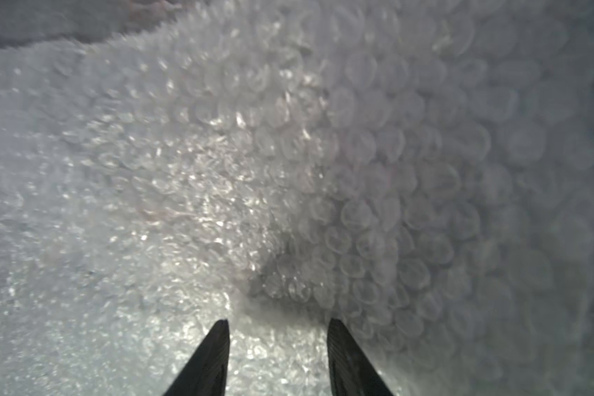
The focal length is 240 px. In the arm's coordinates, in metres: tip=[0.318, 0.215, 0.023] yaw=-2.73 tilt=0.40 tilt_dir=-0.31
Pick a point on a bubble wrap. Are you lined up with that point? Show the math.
Bubble wrap: at (280, 164)
Spot straight below the gripper: (286, 314)
Gap right in the picture ~ -0.003 m
Gap up in the picture ~ 0.063 m
Picture right, in the arm's axes = (cos(yaw), sin(yaw)) = (cos(-2.73), sin(-2.73)) = (-0.916, -0.400)
Picture up, in the arm's axes = (-sin(yaw), cos(yaw)) = (0.400, -0.916)
Move = gap right * picture right + gap up * picture up = -0.003 * (-0.916, -0.400) + 0.063 * (0.400, -0.916) = (0.028, -0.057) m
Goal = tip + move = (0.318, 0.215) + (0.028, -0.057) = (0.346, 0.158) m
Length of the move = sqrt(0.028**2 + (-0.057)**2) = 0.064 m
Lined up (within 0.02 m)? 0.064 >= 0.02, so no
